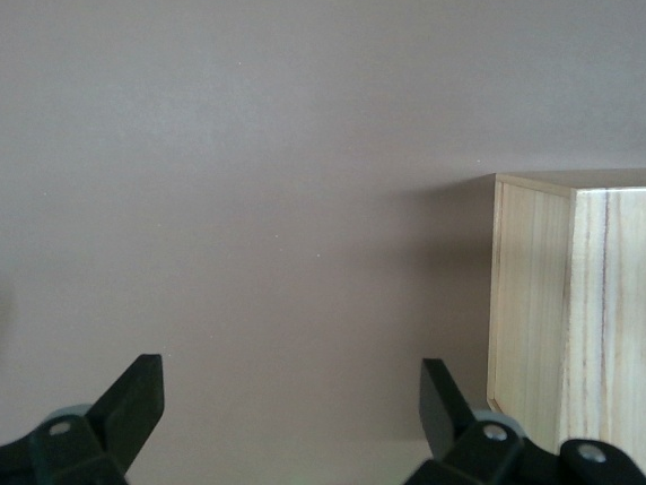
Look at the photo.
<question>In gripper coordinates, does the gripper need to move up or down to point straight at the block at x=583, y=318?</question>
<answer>down</answer>
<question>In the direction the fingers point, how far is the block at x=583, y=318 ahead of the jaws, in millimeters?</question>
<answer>252mm</answer>
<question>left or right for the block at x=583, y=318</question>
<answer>right</answer>
